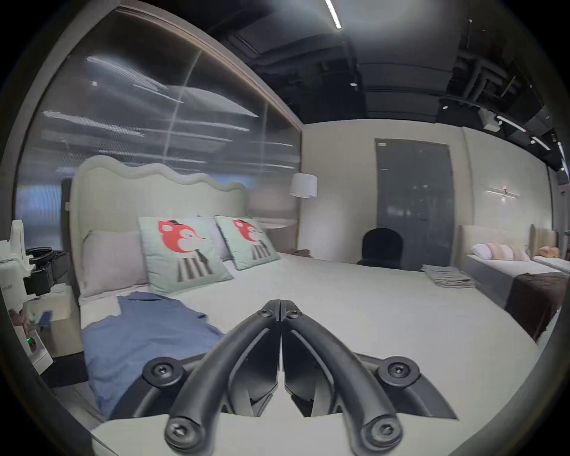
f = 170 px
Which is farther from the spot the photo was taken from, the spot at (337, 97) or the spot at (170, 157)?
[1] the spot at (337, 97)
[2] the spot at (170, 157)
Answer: 1
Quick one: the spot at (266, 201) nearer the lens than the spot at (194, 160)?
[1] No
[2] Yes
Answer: 1
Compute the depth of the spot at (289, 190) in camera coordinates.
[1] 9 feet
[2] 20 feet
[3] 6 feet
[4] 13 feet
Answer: 1
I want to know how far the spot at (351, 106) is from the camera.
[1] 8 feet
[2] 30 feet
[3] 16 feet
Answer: 1
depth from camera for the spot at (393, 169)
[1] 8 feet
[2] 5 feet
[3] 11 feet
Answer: 1
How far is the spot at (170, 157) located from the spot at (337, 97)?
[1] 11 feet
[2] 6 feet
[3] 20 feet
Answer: 1
